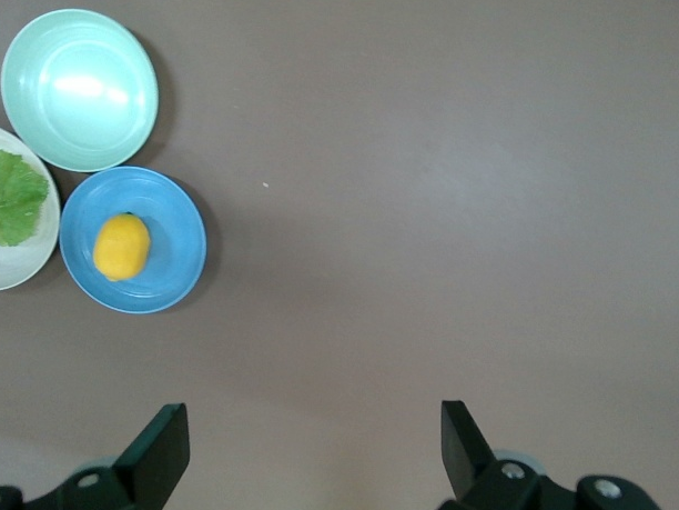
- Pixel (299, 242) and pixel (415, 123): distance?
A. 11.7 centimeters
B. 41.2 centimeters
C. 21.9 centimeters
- C. 21.9 centimeters
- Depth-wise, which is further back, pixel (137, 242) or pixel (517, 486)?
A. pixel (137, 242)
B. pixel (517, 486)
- A. pixel (137, 242)
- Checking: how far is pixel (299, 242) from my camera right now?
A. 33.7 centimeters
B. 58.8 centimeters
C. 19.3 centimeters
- B. 58.8 centimeters
